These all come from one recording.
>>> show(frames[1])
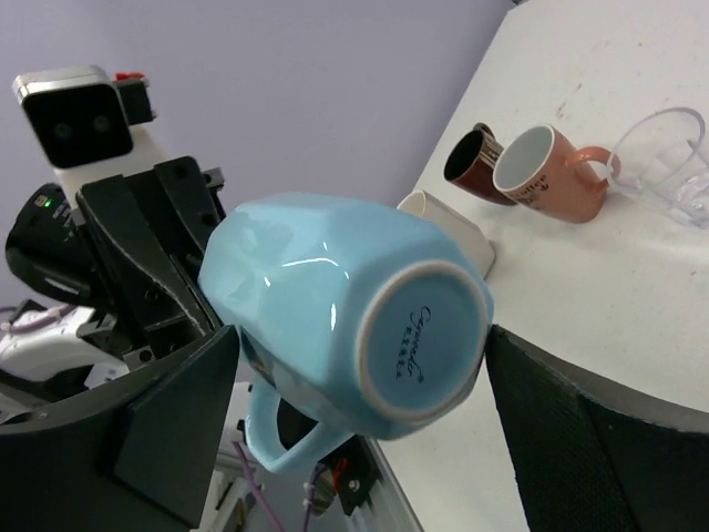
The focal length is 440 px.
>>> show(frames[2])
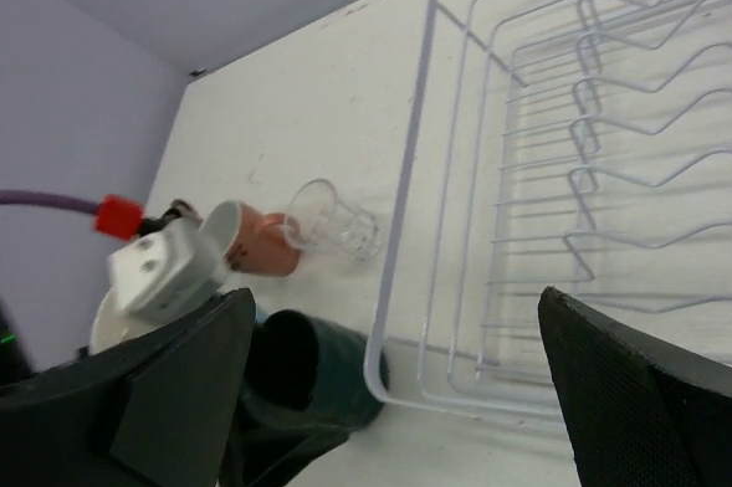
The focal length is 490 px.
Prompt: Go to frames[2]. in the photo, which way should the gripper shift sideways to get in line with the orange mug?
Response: Left

